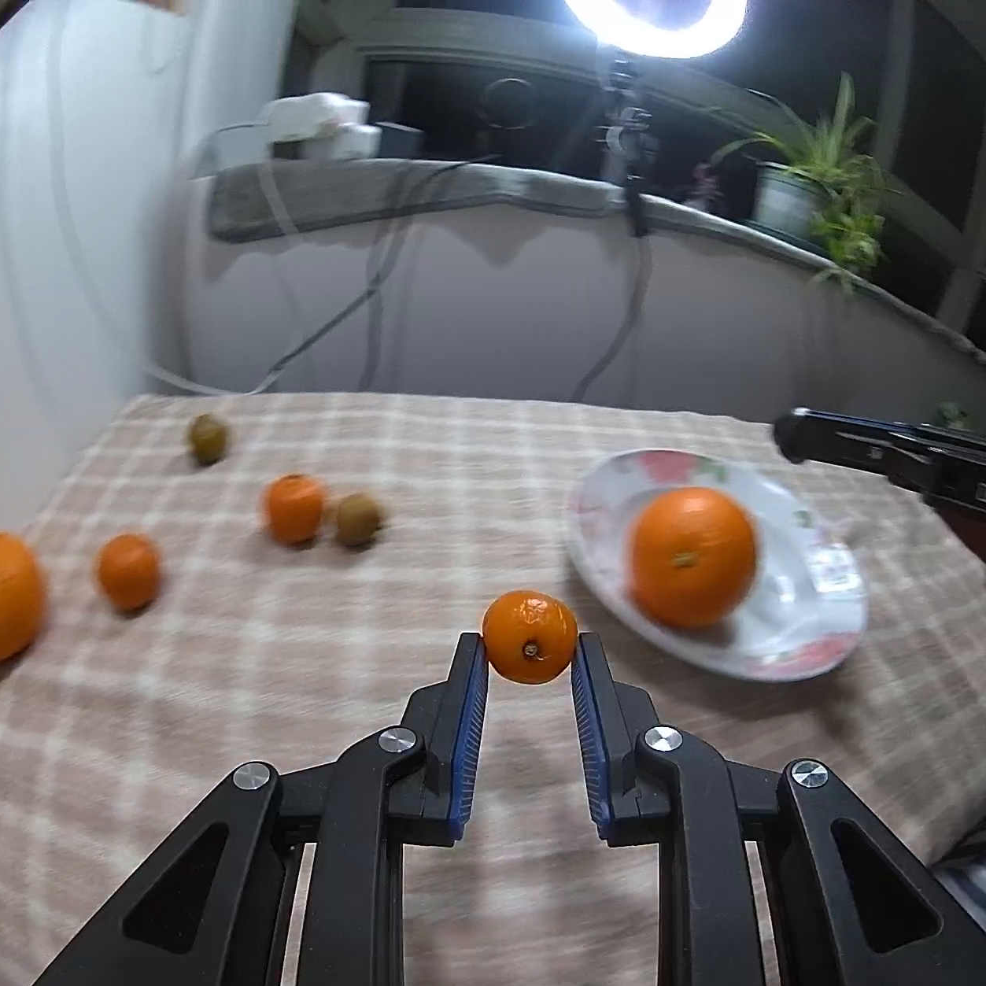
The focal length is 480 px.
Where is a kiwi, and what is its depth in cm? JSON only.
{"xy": [359, 520], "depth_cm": 23.6}
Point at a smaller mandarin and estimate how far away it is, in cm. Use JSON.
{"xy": [128, 571], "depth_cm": 17.0}
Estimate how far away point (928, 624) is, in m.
0.26
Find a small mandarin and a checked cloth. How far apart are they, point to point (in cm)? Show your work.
Small mandarin: at (529, 636), depth ≈ 11.1 cm
Checked cloth: at (304, 709), depth ≈ 16.8 cm
Difference in the image plane ≈ 10.2 cm
Depth difference = 16.8 - 11.1 = 5.7 cm
Total distance = √(difference in the image plane² + depth difference²) = √(10.2² + 5.7²) = 11.7 cm
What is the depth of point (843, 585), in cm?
23.5
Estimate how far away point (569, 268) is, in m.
0.46
